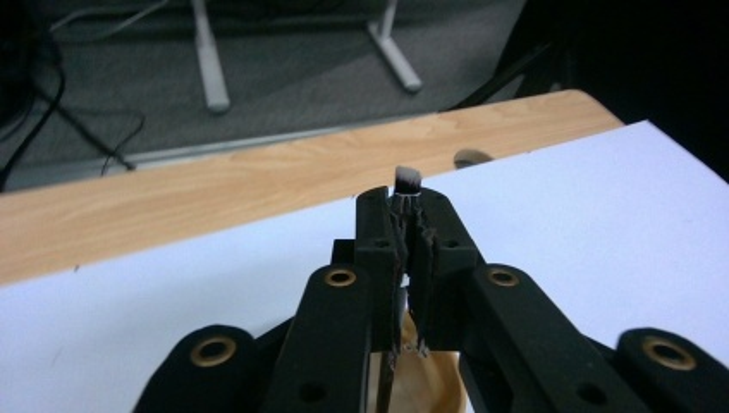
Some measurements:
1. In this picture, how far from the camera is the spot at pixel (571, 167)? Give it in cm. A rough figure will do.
About 38 cm
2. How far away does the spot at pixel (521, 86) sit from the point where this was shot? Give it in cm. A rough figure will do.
About 143 cm
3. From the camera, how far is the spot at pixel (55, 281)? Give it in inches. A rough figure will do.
About 9 in
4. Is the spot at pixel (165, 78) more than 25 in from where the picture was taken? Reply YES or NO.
YES
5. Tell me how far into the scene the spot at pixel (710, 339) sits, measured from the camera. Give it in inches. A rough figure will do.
About 11 in
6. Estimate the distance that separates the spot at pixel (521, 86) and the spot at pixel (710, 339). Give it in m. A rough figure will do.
About 1.32 m
